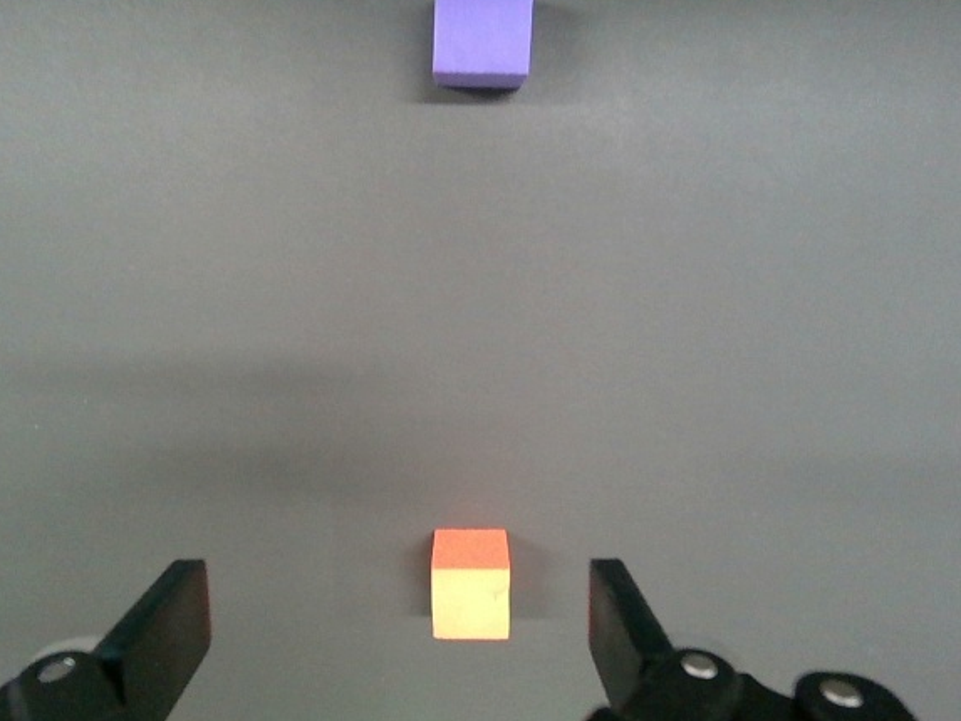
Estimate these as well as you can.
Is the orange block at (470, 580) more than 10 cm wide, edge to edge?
no
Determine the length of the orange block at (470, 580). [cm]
8.7 cm
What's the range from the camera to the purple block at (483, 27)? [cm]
40.3 cm
